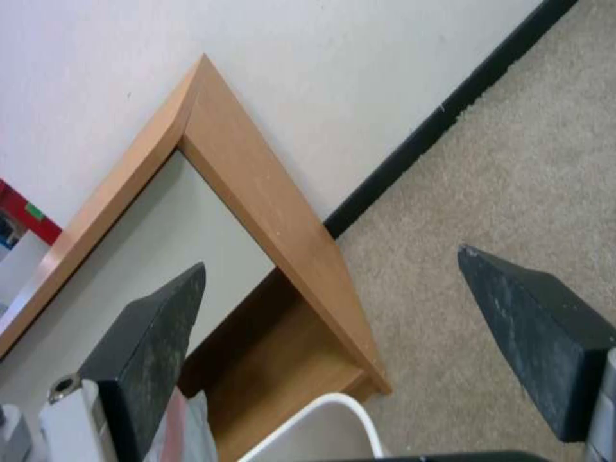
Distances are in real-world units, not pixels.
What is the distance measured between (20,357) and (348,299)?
0.475 m

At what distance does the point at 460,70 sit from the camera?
74.0 cm

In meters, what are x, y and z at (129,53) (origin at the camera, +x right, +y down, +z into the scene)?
(-0.330, -0.247, 0.573)

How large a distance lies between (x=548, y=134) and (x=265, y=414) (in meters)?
0.642

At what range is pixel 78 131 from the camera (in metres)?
0.602

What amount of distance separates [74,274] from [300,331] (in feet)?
1.244

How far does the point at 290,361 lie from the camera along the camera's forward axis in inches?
22.98

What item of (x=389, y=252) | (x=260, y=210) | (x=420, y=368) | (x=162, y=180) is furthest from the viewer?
(x=389, y=252)

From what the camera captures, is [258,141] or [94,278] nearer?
[94,278]

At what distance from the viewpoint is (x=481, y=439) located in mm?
408

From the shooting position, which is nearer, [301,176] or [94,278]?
[94,278]

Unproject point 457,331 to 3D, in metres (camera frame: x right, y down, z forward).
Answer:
(0.239, 0.120, 0.501)

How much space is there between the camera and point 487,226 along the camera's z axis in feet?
1.820

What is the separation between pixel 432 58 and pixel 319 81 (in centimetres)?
26.9

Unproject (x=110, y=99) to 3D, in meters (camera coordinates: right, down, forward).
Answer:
(-0.379, -0.190, 0.594)

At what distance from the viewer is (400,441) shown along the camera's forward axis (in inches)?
18.92

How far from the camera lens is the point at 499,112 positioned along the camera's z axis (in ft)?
2.202

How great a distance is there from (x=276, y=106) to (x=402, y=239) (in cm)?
34.4

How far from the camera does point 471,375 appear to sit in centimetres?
45.5

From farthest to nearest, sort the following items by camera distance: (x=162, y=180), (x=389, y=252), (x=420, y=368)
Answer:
(x=389, y=252) > (x=420, y=368) > (x=162, y=180)

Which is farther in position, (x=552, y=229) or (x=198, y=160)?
(x=552, y=229)

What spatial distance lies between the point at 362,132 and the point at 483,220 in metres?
0.307

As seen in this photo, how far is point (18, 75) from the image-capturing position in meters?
0.548
